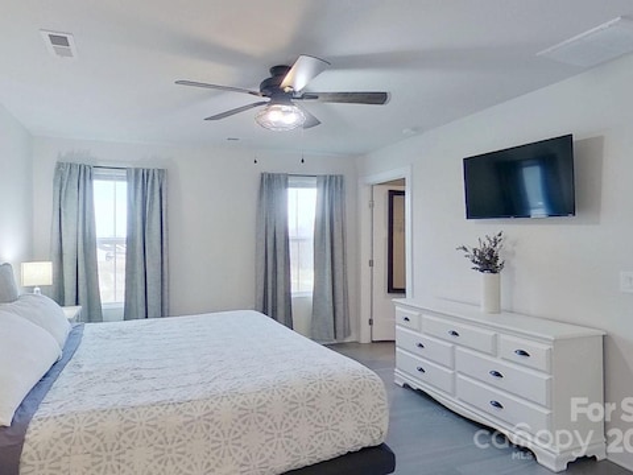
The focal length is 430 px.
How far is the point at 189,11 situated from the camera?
6.45 ft

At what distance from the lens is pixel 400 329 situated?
13.2 ft

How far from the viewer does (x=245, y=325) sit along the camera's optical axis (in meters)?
3.20

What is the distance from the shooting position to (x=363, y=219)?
5.52 meters

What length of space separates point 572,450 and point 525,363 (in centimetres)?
54

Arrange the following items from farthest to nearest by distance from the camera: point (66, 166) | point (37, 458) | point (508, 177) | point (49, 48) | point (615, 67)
1. point (66, 166)
2. point (508, 177)
3. point (615, 67)
4. point (49, 48)
5. point (37, 458)

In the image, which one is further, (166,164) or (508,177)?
(166,164)

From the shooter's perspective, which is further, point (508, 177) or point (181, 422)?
point (508, 177)

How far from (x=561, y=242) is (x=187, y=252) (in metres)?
3.59

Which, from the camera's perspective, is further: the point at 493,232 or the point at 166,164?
the point at 166,164

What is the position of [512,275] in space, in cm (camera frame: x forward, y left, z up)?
(343, -151, -29)

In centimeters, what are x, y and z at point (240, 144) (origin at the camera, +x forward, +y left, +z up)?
(479, 87, 106)

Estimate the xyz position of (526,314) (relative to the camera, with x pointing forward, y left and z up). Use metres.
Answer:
(3.29, -1.55, -0.57)

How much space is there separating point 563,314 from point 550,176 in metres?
0.94

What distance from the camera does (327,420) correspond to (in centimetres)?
200

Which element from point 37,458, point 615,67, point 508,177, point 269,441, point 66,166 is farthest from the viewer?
point 66,166

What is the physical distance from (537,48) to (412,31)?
790 mm

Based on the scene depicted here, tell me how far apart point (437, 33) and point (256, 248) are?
331 cm

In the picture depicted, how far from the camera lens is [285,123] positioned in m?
2.68

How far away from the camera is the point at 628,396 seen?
2.69 meters

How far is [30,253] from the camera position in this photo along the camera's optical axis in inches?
161

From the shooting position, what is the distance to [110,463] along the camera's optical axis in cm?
157

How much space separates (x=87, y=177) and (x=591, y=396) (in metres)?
4.62
